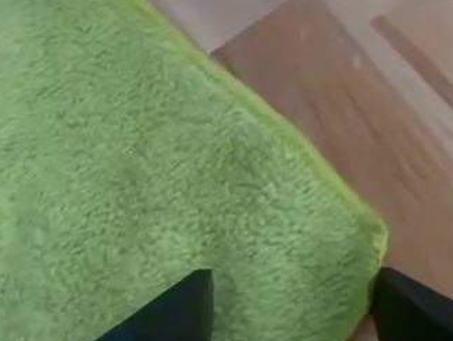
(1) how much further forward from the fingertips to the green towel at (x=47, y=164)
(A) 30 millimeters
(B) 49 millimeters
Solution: (A) 30 millimeters
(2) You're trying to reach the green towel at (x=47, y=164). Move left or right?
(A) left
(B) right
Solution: (A) left
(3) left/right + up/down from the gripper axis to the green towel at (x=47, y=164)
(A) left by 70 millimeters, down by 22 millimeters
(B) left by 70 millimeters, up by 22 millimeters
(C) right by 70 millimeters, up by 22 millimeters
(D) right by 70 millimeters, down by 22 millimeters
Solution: (B) left by 70 millimeters, up by 22 millimeters
